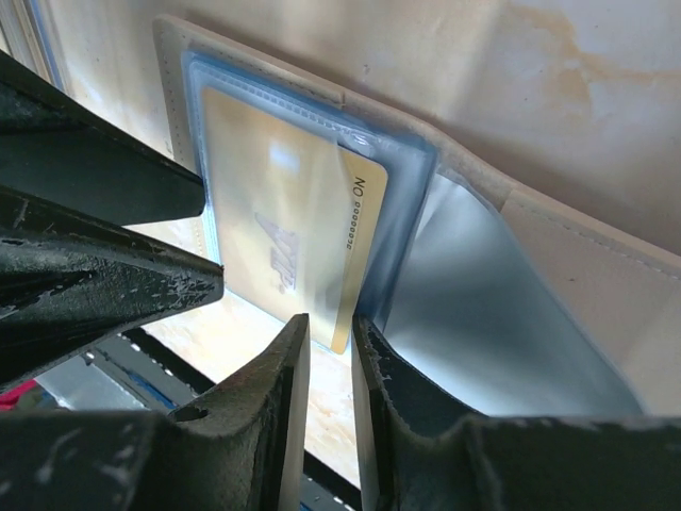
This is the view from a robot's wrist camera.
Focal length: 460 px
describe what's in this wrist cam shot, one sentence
Black gripper fingers are close to a gold card sitting in a clear plastic sleeve of an open beige holder, on a pale surface with brownish stains.
Depth of point [575, 258] from the viewer?
9.7 cm
Depth-wise, which is further back, point [374, 46] or the gold-yellow credit card at [276, 213]?
the gold-yellow credit card at [276, 213]
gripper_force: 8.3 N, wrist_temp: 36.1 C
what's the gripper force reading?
The gripper force reads 8.3 N.
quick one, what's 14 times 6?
It's 84
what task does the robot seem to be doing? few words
Handling a card in a plastic sleeve, either inserting or removing it
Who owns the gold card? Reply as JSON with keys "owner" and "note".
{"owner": null, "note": "can't tell who owns the card from the photo"}
